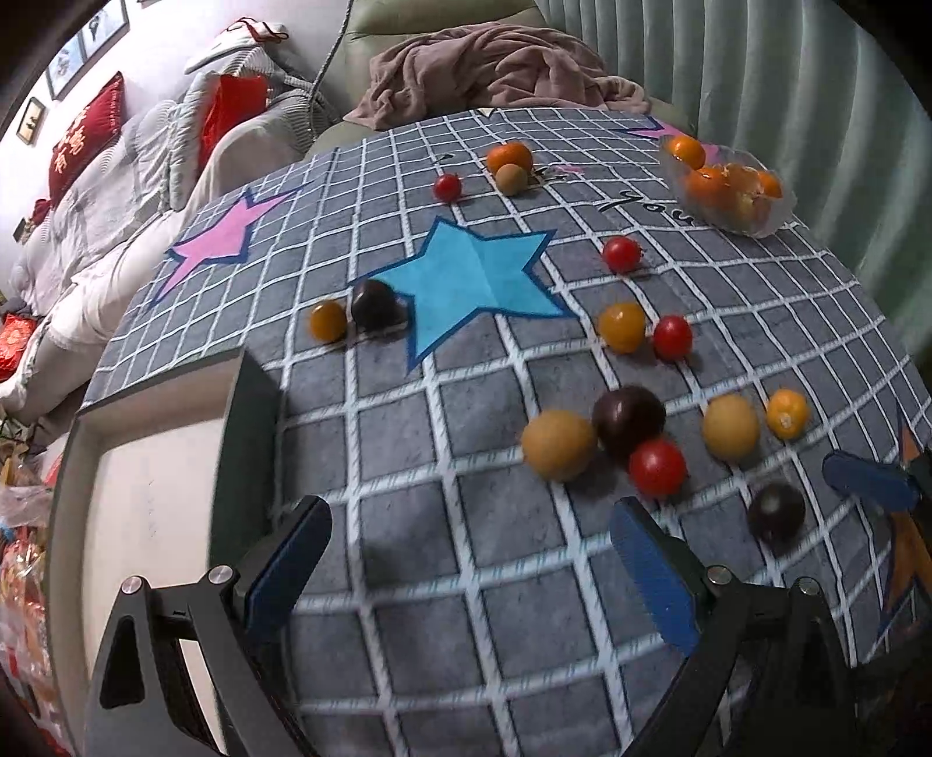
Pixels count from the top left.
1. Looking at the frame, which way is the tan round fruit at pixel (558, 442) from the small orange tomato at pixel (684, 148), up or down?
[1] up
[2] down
2
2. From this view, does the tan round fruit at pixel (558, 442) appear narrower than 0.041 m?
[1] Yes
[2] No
1
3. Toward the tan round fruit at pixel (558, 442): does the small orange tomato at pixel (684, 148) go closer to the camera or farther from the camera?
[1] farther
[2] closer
2
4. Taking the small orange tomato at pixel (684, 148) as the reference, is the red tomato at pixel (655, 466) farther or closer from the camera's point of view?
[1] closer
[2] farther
1
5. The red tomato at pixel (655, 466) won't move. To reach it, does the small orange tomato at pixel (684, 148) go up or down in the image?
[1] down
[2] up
1
